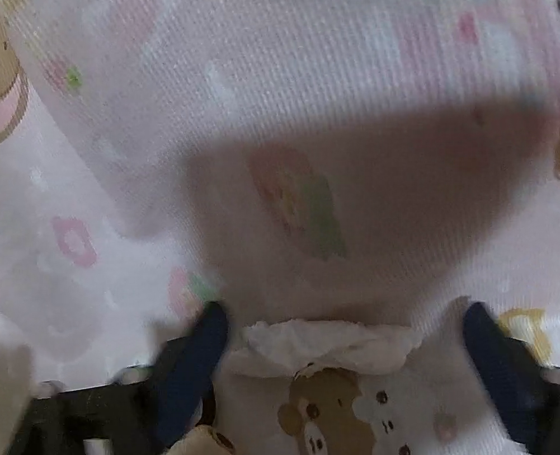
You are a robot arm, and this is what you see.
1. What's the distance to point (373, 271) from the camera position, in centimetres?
9.7 cm from the camera.
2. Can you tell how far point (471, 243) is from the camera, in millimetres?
Estimated at 80 mm.
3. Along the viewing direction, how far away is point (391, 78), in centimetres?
The depth is 5.7 cm.
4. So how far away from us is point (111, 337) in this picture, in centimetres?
About 15.6 cm.
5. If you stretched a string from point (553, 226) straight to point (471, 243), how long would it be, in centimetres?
Roughly 2.4 cm.
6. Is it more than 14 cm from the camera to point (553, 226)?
no
